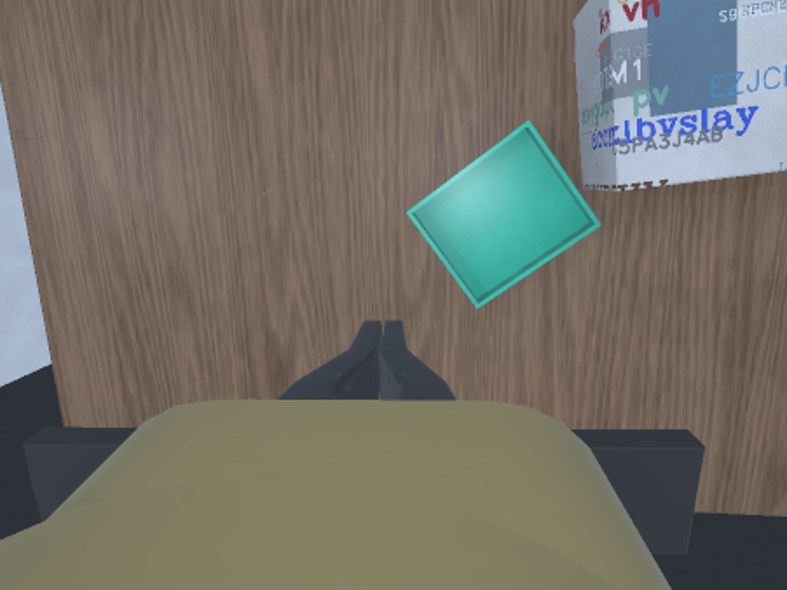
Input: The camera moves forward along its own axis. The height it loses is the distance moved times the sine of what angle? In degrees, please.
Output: 75 degrees
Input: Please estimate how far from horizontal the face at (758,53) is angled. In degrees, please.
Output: 0 degrees
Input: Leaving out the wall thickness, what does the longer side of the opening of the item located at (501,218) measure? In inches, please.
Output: 3 inches
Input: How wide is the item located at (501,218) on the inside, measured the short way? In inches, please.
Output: 2 inches
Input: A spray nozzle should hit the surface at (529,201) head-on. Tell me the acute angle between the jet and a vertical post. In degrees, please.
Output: 0 degrees
